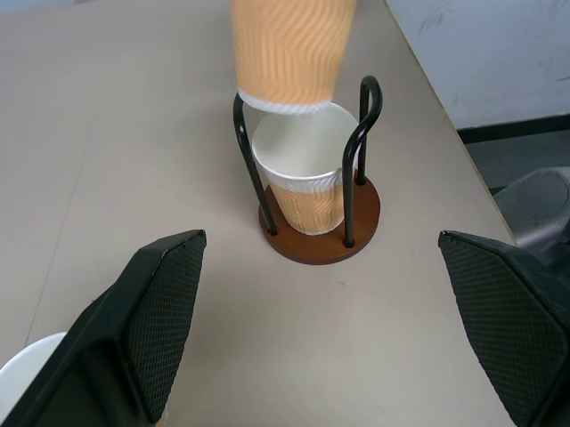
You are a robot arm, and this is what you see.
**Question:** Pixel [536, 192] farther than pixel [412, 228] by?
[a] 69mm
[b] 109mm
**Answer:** [b]

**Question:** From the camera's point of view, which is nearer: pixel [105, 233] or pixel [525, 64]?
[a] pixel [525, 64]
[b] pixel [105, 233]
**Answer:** [b]

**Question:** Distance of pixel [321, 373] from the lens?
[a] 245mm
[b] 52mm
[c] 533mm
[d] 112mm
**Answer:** [a]

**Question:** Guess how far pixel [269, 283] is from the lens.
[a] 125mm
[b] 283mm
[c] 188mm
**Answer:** [b]

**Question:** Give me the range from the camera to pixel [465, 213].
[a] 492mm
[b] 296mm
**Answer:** [b]

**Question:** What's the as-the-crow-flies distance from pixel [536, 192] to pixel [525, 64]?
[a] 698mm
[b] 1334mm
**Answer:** [a]

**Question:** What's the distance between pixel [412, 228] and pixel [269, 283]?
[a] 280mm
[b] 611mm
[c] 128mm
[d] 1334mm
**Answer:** [c]

